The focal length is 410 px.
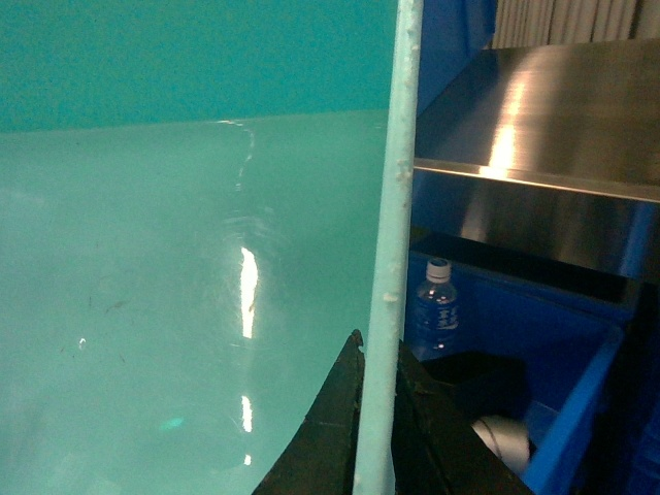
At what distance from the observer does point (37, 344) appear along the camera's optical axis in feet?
0.606

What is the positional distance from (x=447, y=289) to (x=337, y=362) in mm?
557

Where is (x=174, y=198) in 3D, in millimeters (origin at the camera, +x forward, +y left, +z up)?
(187, 73, 26)

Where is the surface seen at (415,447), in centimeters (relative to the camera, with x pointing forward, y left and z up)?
(7.4, -1.4, -3.4)

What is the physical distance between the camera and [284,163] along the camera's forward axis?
0.181 m

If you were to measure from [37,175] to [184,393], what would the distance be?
5.58 inches

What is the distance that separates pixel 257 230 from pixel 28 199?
0.420 ft

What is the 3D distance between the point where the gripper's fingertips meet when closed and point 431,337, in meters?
0.558

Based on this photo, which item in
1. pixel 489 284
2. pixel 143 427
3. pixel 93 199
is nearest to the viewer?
pixel 143 427

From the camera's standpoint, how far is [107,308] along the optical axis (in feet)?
0.596

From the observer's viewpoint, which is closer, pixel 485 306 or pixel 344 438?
pixel 344 438

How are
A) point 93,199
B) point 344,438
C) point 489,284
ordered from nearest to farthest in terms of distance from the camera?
1. point 344,438
2. point 93,199
3. point 489,284

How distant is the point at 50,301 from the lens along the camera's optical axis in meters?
0.188

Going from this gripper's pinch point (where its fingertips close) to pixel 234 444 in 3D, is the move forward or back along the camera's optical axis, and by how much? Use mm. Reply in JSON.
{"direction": "forward", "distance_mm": 57}

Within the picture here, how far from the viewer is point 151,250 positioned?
184 millimetres

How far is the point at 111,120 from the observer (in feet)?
0.698

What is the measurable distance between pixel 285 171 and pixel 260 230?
1.09 inches

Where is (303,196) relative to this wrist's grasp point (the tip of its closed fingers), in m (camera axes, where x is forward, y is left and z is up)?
(0.075, 0.023, 0.048)

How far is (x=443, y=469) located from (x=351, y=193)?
12.6cm

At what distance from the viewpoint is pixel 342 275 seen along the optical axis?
16.7cm

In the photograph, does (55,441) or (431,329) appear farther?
(431,329)

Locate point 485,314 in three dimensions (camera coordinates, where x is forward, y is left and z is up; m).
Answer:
(0.611, -0.219, -0.085)

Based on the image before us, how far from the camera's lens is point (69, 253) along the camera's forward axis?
0.631 feet

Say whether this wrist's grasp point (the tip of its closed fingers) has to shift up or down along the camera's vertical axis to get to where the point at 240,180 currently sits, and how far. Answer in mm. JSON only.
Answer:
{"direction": "up", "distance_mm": 56}

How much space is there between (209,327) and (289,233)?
50mm

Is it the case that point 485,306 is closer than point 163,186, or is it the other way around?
point 163,186

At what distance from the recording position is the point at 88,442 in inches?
6.60
